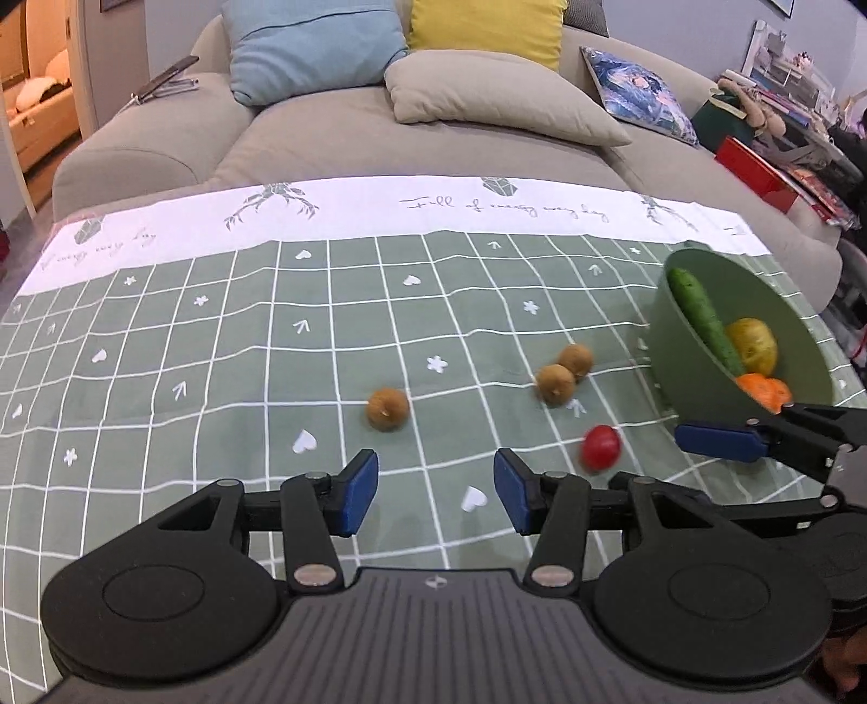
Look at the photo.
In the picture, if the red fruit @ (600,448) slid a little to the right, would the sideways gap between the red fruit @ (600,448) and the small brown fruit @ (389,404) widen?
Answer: yes
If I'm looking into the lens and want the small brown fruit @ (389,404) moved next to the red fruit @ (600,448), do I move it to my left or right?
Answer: left
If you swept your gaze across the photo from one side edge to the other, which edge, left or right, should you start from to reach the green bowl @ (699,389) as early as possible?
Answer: right
